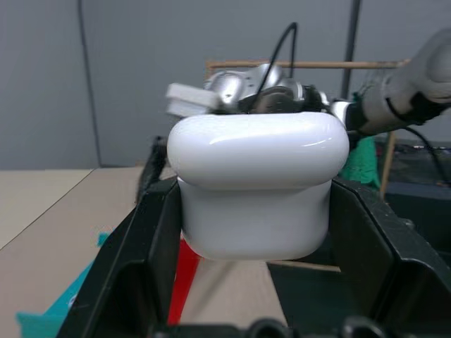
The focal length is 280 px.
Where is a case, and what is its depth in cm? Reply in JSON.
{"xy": [258, 184], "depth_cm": 8.0}
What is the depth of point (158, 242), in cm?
6.5
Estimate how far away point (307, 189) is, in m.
0.086
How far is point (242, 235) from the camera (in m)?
0.091
